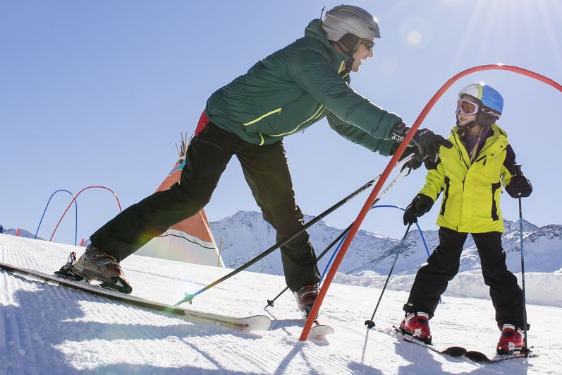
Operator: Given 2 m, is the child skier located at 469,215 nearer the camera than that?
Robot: no
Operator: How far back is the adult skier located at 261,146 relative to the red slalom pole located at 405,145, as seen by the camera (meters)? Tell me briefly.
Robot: 0.59 m farther.
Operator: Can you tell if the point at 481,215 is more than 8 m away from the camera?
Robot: no
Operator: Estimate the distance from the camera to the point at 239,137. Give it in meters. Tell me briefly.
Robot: 3.73 m or so.
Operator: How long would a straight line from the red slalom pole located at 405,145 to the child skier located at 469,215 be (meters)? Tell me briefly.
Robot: Somewhere around 1.02 m.
